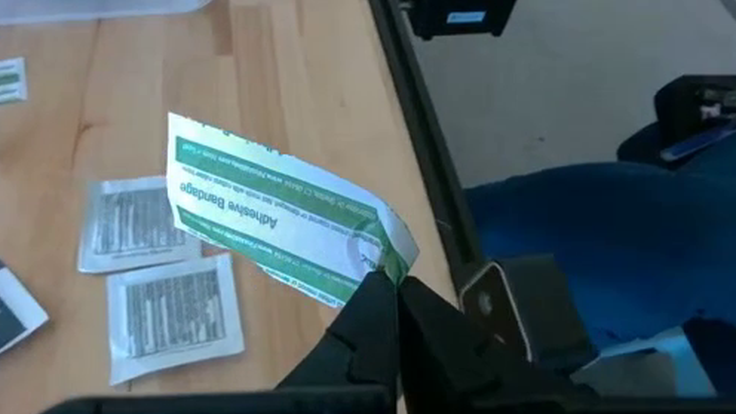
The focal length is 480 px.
the bandage strip @ column 376, row 255 camera range: 4.2 inches.
point column 474, row 88 vs point column 245, row 290 nearer: Point column 245, row 290.
point column 199, row 55 depth value: 11.7 inches.
sensor-to-point column 279, row 325 distance: 8.6 inches.
farther from camera (point column 221, row 364 vs point column 204, row 43): Point column 204, row 43.
